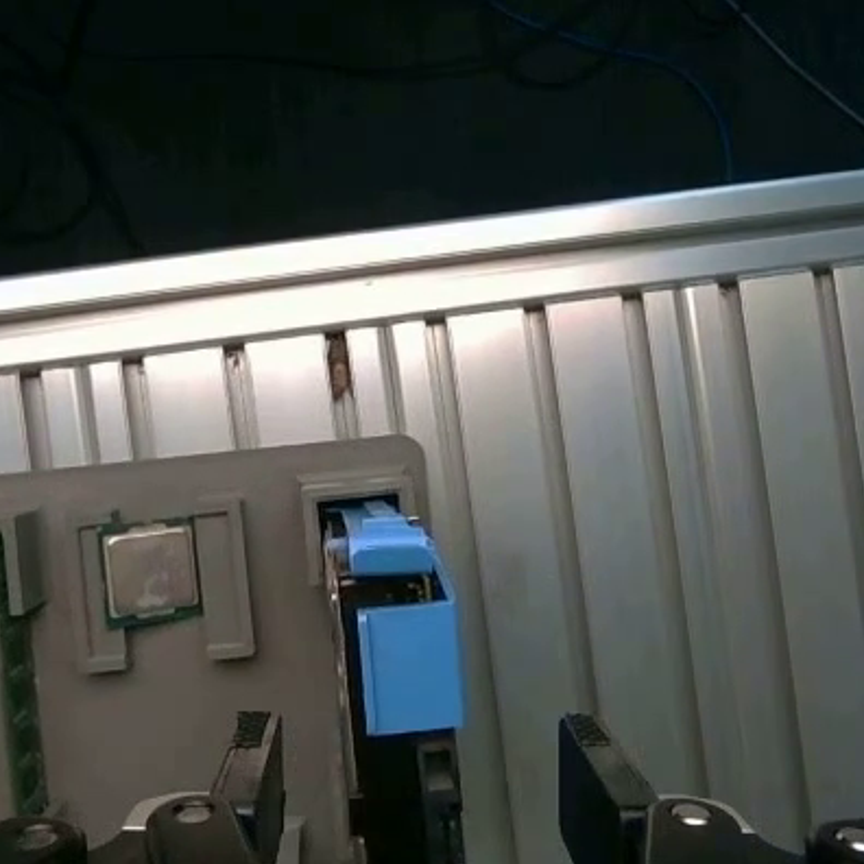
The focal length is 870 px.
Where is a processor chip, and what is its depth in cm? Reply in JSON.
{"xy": [151, 572], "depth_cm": 31.9}
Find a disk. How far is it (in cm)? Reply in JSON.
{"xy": [398, 670], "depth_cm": 17.8}
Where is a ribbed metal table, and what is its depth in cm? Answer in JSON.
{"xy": [716, 531], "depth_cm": 34.5}
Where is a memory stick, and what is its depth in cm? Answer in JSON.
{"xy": [12, 662], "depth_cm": 30.6}
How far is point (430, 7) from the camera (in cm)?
119.0
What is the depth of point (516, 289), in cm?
34.4
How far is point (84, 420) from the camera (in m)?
0.336
